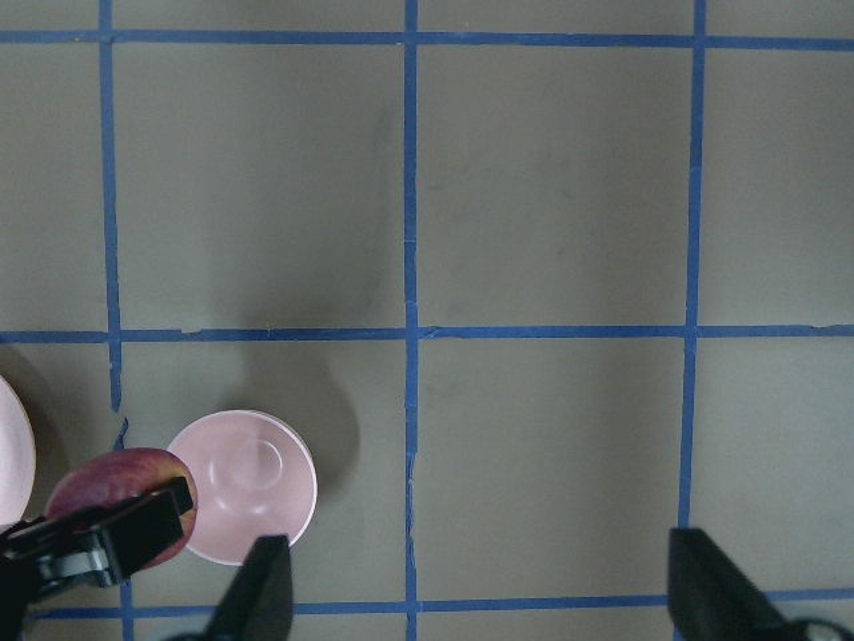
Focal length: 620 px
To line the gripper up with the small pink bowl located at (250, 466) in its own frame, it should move 0.167m left and 0.102m down.
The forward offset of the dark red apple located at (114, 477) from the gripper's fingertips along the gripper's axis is 0.199m.
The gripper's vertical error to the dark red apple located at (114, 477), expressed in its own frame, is 0.055m down.
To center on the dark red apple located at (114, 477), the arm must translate left.
